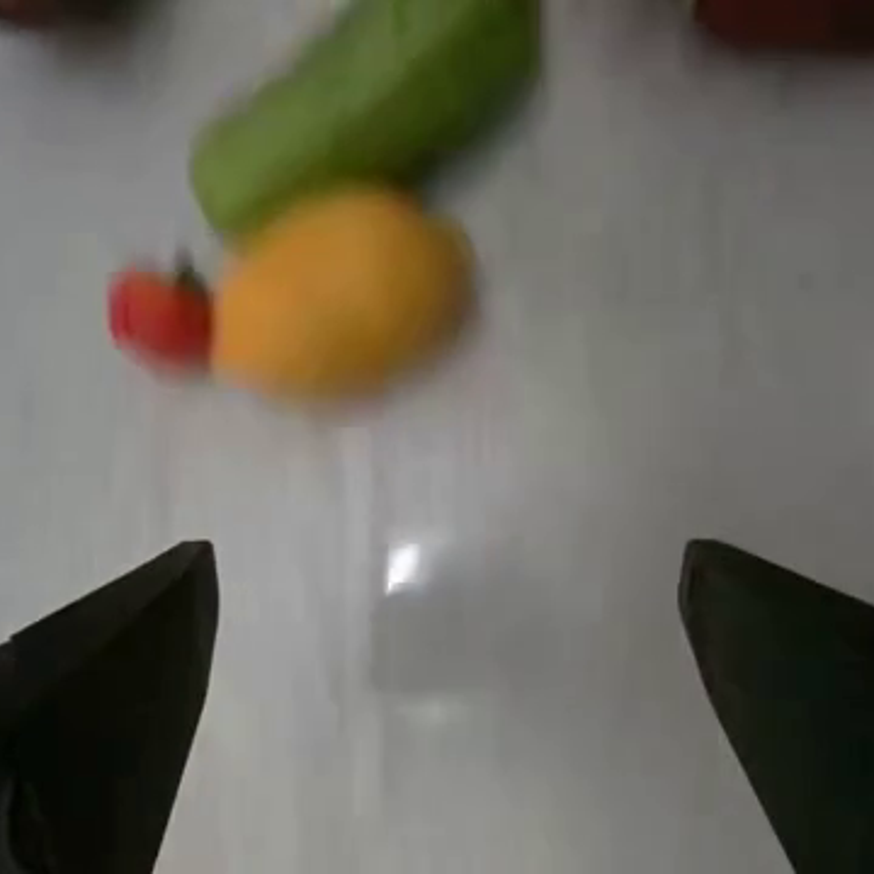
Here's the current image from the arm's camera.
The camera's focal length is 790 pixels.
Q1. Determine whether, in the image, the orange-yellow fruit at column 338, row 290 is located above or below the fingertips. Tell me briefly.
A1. The orange-yellow fruit at column 338, row 290 appears above the fingertips in the image.

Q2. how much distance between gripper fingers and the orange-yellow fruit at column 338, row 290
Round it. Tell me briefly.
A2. My estimate: 0.11 m.

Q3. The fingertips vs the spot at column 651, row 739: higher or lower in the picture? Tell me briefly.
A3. In the picture, the fingertips appear higher than the spot at column 651, row 739.

